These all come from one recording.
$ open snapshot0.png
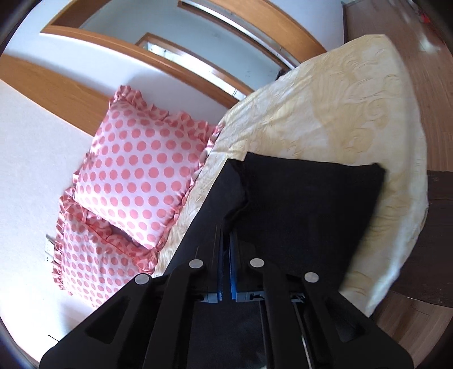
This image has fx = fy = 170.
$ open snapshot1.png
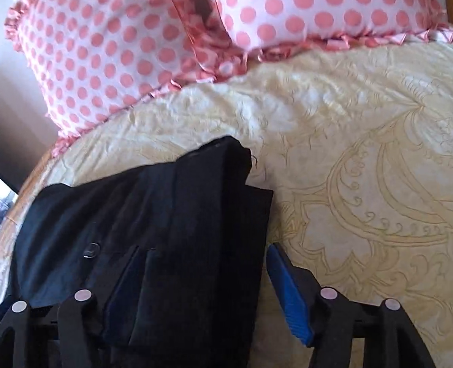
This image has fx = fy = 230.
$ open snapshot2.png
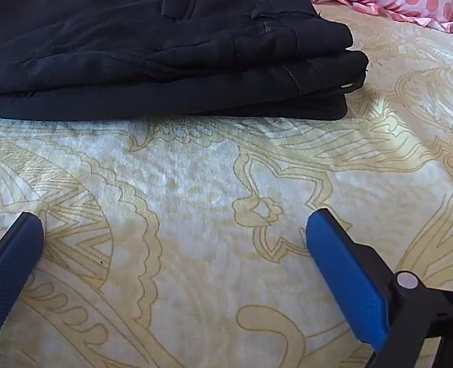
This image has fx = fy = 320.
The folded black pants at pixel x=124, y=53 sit 13.8 cm from the camera.
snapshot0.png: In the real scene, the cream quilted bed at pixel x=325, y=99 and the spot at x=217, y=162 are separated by 24.6 cm, point to point.
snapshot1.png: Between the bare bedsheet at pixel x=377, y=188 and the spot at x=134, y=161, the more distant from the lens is the spot at x=134, y=161.
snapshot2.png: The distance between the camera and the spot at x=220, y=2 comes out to 21.9 cm.
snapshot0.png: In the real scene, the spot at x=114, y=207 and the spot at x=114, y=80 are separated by 51.2 cm, point to point.
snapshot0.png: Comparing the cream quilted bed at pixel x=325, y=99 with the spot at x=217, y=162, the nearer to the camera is the cream quilted bed at pixel x=325, y=99.
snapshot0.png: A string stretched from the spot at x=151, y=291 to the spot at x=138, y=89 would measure 65.3 cm.
